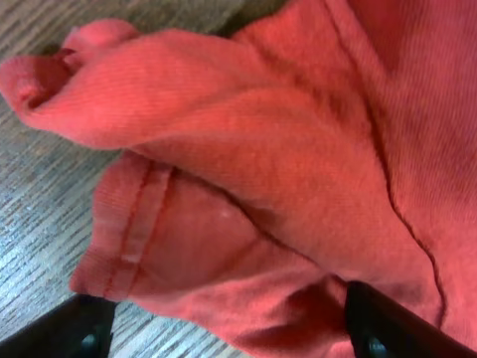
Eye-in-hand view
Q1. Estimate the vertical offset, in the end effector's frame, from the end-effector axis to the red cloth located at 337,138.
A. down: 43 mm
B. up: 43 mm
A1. B

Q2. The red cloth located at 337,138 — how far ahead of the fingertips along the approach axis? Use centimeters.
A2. 1.7 cm

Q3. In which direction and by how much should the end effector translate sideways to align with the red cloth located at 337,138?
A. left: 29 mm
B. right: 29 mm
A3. B

